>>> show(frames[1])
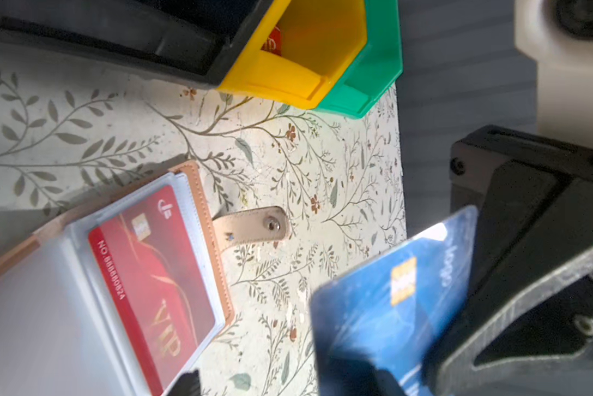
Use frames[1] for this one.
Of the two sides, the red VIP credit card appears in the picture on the left.
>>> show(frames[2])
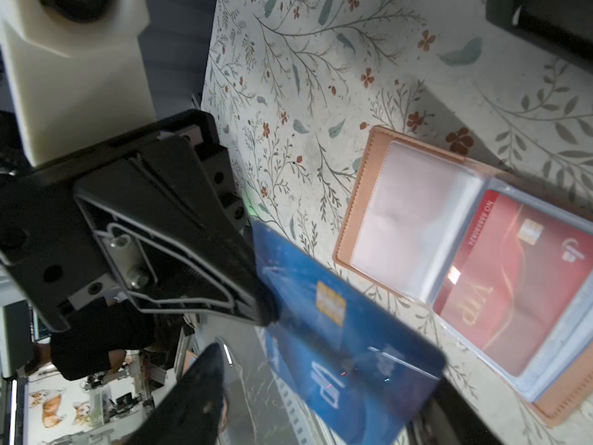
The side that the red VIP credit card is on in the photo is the right.
